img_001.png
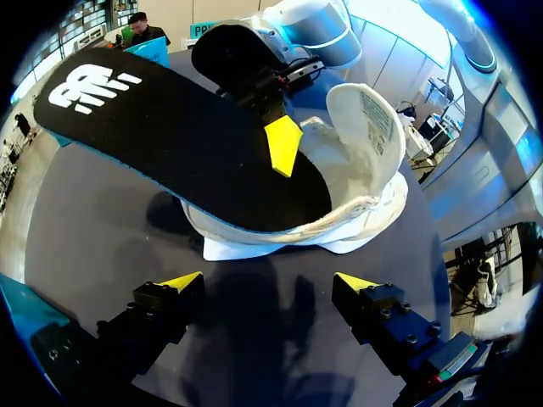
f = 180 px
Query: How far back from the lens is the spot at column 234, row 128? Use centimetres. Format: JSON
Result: {"answer_cm": 9.6}
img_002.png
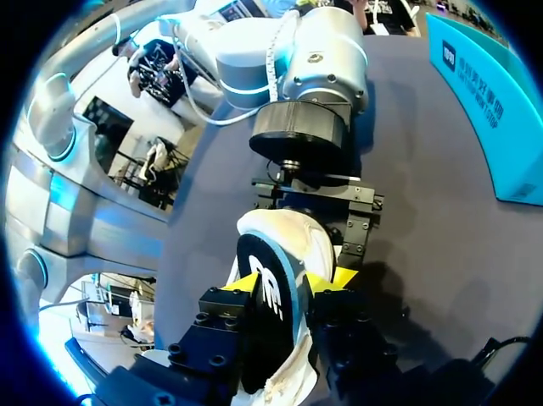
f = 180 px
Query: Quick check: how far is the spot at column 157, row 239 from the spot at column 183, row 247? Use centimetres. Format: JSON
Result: {"answer_cm": 41.8}
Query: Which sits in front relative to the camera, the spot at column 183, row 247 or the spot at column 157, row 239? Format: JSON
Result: {"answer": "spot at column 183, row 247"}
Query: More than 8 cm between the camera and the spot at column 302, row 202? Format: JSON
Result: {"answer": true}
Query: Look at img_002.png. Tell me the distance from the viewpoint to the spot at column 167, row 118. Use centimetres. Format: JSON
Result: {"answer_cm": 225.5}
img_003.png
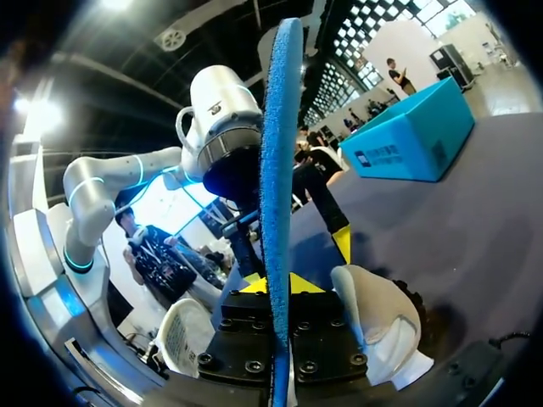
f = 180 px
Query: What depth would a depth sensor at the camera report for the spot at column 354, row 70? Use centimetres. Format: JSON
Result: {"answer_cm": 508.9}
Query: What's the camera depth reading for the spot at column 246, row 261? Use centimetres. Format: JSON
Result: {"answer_cm": 19.0}
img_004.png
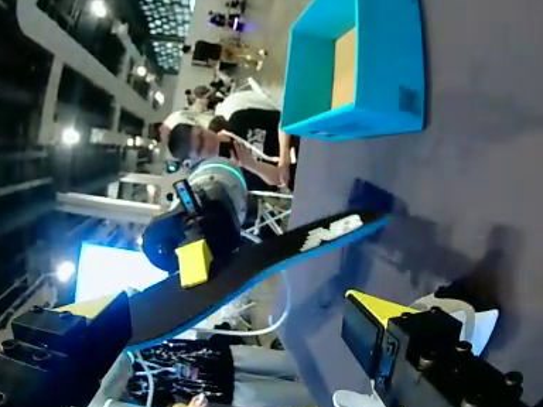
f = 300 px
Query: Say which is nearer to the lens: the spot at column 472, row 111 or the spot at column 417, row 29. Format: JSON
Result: {"answer": "spot at column 472, row 111"}
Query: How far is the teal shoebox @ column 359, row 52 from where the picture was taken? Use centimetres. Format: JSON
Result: {"answer_cm": 38.0}
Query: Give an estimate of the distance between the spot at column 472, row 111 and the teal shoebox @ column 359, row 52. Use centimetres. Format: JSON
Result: {"answer_cm": 18.3}
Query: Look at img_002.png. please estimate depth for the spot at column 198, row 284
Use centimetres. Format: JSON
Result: {"answer_cm": 27.3}
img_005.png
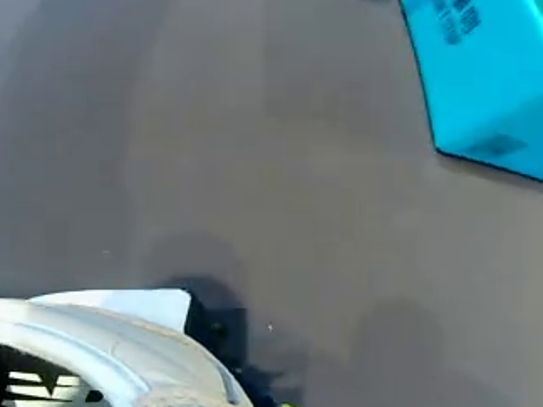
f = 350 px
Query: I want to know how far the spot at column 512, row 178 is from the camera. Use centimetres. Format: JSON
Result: {"answer_cm": 29.8}
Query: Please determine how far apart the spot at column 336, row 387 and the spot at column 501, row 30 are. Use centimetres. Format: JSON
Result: {"answer_cm": 28.5}
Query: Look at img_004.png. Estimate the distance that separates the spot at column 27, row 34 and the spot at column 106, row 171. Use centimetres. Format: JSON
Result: {"answer_cm": 407.5}
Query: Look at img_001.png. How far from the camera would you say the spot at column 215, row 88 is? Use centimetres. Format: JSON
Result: {"answer_cm": 34.4}
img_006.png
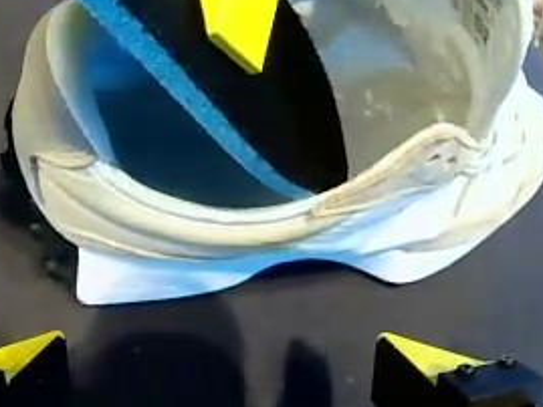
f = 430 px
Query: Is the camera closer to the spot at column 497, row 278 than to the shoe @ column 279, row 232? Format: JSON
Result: {"answer": false}
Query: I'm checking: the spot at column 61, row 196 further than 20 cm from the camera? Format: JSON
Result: {"answer": false}
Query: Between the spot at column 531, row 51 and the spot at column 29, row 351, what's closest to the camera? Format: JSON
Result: {"answer": "spot at column 29, row 351"}
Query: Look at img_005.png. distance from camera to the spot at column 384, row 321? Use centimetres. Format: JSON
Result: {"answer_cm": 23.5}
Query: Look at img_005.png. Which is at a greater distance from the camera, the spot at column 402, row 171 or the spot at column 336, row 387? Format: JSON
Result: {"answer": "spot at column 402, row 171"}
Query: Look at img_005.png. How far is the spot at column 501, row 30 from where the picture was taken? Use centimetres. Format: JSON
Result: {"answer_cm": 19.2}
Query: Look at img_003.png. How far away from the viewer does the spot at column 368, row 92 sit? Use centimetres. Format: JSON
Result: {"answer_cm": 533.0}
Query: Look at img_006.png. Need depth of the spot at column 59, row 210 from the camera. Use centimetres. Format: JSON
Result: {"answer_cm": 11.3}
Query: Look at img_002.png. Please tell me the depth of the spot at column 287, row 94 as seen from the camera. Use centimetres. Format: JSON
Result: {"answer_cm": 16.8}
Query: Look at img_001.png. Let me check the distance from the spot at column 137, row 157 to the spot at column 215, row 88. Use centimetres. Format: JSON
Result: {"answer_cm": 40.1}
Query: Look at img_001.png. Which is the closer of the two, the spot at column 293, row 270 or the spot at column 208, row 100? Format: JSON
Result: {"answer": "spot at column 208, row 100"}
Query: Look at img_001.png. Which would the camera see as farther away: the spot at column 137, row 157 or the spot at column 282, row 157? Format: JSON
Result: {"answer": "spot at column 282, row 157"}
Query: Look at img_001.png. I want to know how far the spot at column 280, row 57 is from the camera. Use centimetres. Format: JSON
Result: {"answer_cm": 13.1}
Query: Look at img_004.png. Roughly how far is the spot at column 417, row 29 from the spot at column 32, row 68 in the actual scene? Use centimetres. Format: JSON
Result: {"answer_cm": 663.8}
